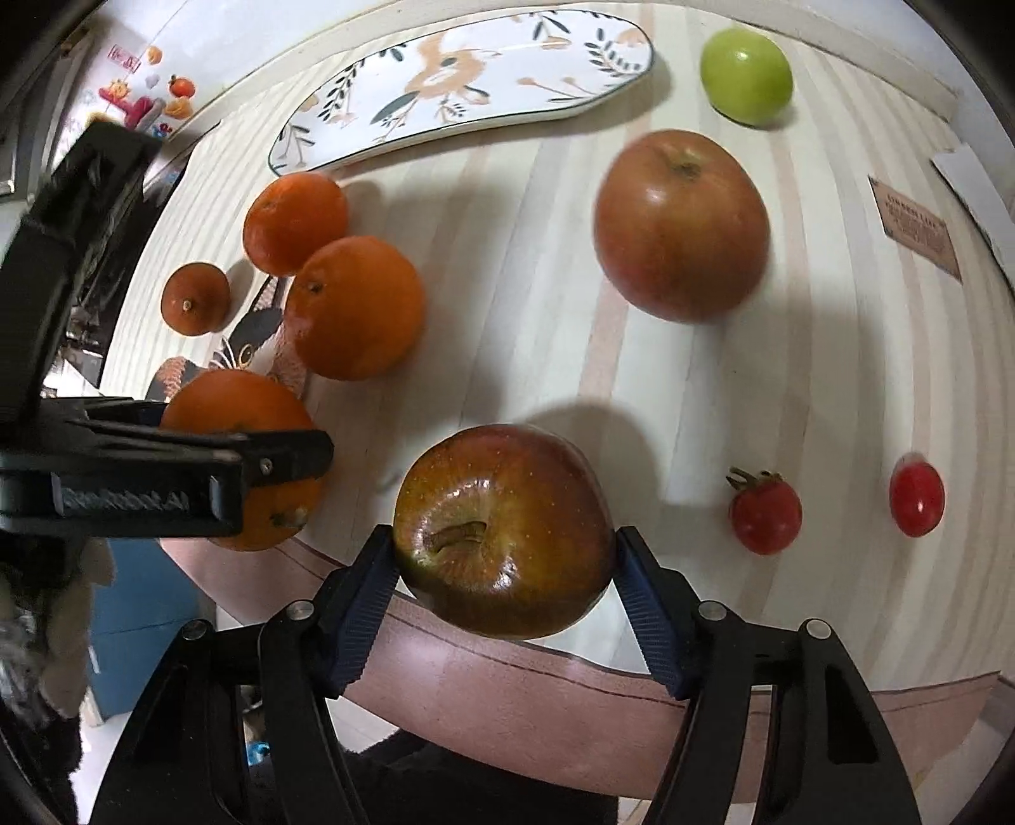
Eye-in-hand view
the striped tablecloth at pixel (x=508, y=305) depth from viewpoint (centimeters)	16.1
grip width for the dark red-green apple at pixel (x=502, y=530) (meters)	0.058
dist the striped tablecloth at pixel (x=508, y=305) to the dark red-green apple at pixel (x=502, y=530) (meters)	0.104
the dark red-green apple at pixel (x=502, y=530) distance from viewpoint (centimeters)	8.9
